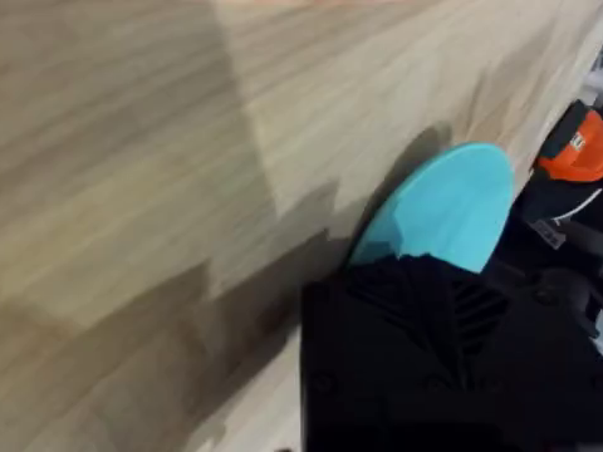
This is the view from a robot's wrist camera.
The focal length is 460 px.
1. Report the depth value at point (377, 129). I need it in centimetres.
15.3 centimetres or so.
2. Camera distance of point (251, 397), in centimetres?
That's 17.2 centimetres.
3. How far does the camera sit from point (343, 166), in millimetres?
Roughly 143 millimetres from the viewpoint.
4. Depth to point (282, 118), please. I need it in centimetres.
I'd estimate 10.3 centimetres.
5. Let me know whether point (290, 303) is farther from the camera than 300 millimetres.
No.
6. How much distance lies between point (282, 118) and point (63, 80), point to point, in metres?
About 0.052 metres, straight-line.
